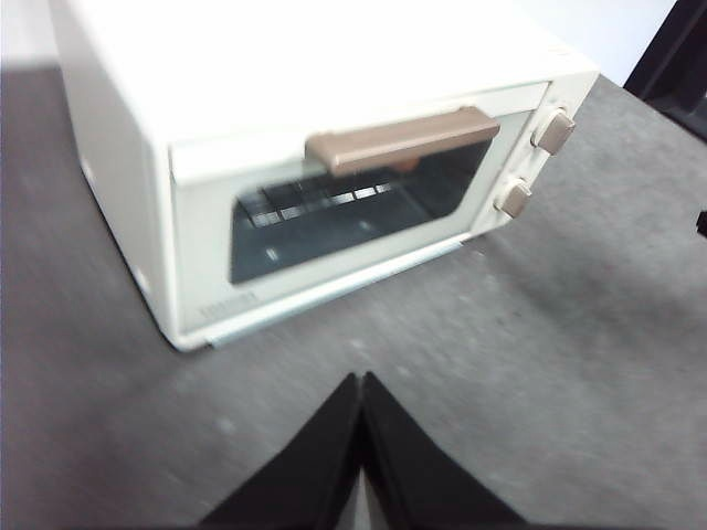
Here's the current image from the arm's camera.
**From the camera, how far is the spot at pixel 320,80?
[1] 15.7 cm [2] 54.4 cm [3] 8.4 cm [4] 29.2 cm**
4

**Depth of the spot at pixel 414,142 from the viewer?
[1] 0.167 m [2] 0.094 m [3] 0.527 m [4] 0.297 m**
4

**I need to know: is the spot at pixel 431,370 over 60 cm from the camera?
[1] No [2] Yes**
1

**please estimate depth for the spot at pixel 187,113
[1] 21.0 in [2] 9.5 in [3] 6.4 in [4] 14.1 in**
2

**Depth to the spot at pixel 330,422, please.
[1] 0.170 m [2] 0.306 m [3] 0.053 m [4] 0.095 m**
4

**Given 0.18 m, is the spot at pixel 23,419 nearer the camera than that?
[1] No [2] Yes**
1

